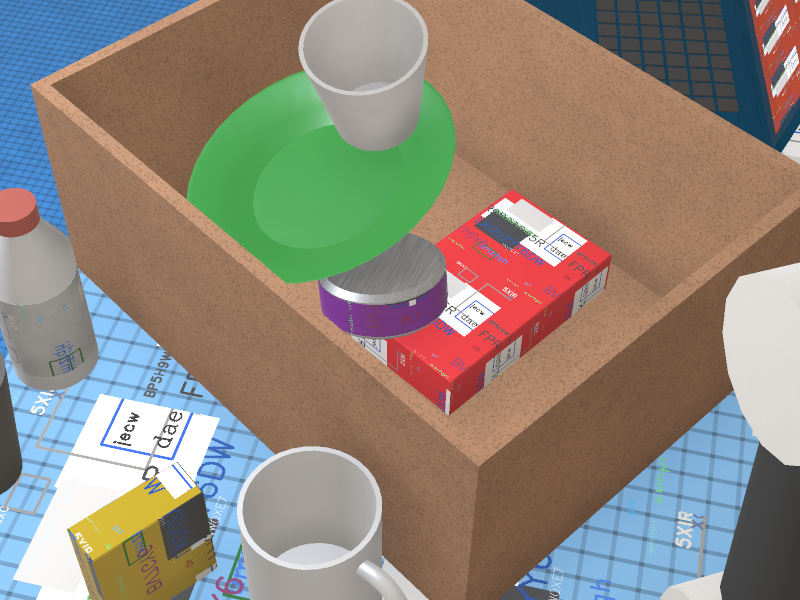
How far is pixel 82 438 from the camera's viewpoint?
0.842 meters

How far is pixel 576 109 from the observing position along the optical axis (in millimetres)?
889

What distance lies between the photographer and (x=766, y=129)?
1038 millimetres

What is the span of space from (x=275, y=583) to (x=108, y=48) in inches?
14.83

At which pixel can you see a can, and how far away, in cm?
(389, 291), 81.0 cm

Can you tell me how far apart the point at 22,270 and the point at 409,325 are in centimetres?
24.3

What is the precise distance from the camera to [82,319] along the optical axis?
2.773 feet

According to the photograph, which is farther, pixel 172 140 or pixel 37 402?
pixel 172 140

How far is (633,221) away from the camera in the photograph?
2.971 ft

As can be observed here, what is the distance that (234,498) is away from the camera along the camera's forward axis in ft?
2.665

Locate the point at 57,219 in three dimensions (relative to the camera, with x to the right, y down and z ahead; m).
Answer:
(-0.616, -0.145, 2.305)

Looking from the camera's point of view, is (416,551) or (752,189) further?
(752,189)

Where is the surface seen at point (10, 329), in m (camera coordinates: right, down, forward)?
(-0.251, 0.019, 0.825)

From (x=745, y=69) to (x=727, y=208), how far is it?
30.7 centimetres

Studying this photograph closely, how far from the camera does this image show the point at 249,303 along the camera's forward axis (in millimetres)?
735

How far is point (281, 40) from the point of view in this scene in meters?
0.949

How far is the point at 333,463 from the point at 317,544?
0.293 feet

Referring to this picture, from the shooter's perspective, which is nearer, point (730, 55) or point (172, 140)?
point (172, 140)
